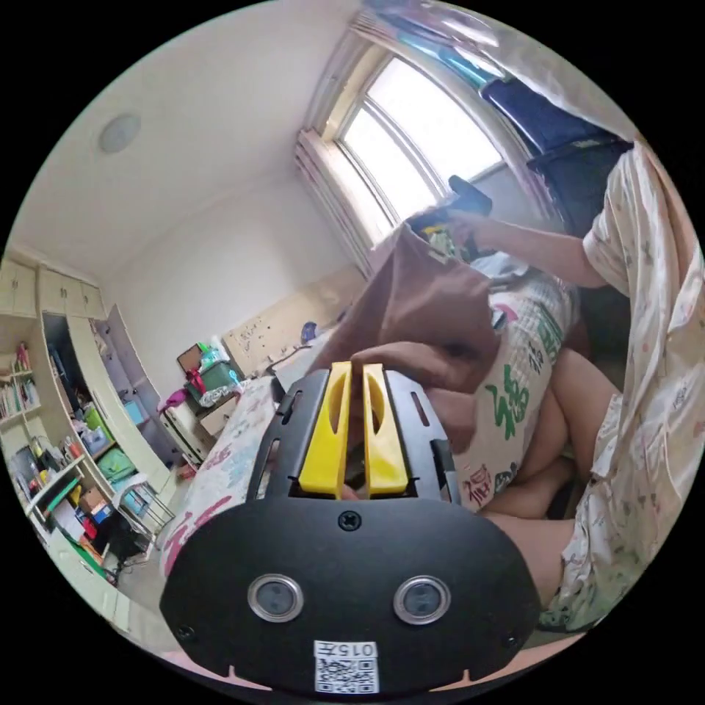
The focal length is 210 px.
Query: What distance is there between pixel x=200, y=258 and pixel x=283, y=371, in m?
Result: About 2.71 m.
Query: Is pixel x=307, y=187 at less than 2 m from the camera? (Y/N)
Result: N.
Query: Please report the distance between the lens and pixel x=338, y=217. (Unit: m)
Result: 2.70 m or so.
